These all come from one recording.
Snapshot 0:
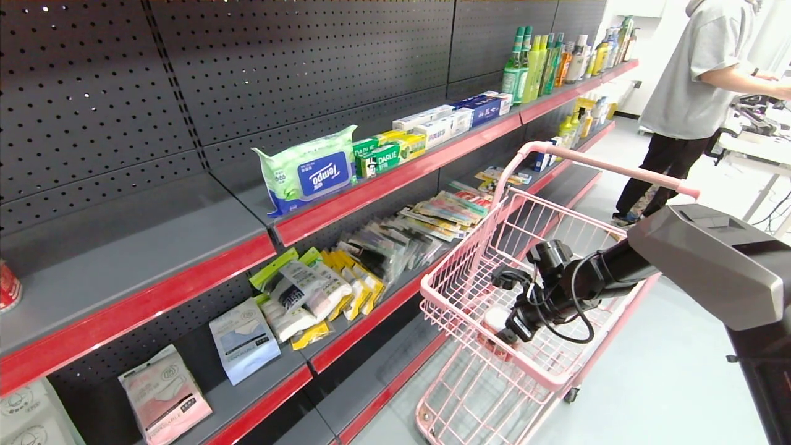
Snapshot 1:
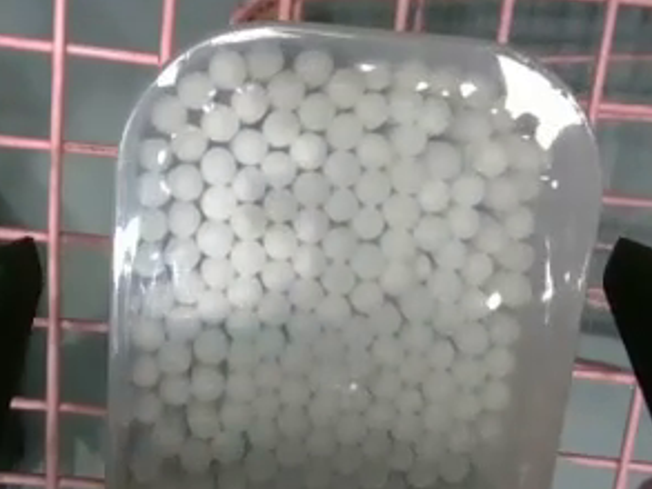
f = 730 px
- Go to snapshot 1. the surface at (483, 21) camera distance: 74.5 centimeters.
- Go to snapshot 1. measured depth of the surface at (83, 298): 79.9 centimeters.
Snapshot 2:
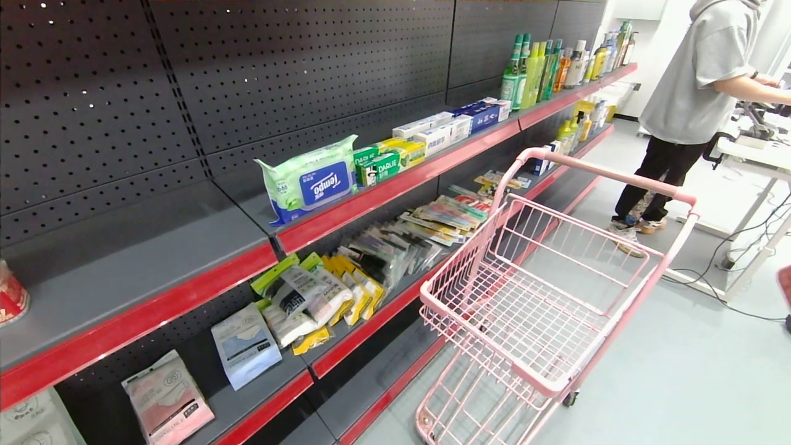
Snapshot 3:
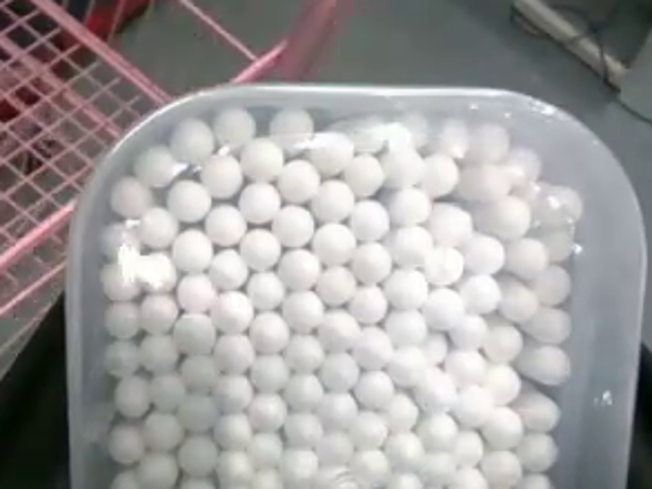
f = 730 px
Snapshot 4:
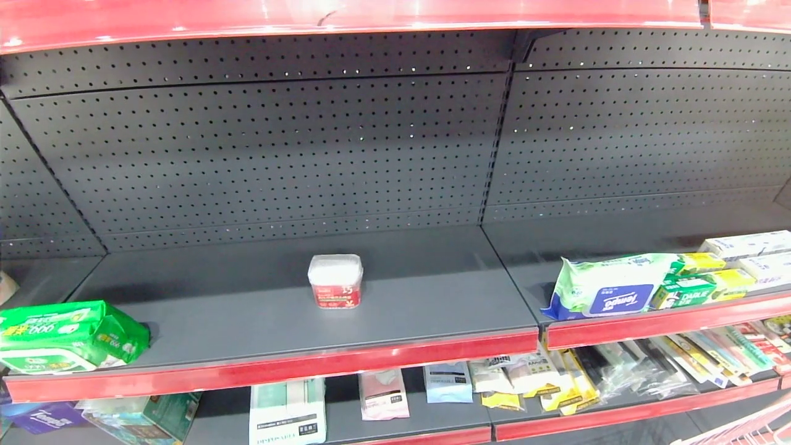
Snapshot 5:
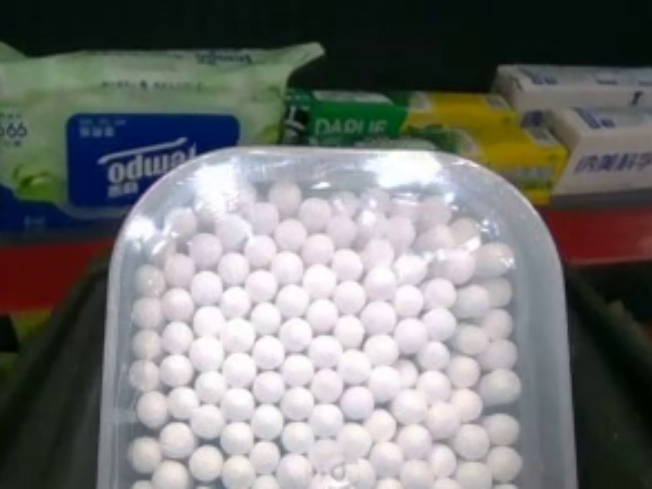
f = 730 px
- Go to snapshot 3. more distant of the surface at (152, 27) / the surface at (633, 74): The surface at (633, 74).
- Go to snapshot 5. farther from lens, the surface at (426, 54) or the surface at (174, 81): The surface at (426, 54).
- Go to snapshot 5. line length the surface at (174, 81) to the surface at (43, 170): 8.7 centimeters.
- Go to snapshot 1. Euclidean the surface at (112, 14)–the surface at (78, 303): 31.5 centimeters.
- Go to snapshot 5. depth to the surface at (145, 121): 39.2 centimeters.
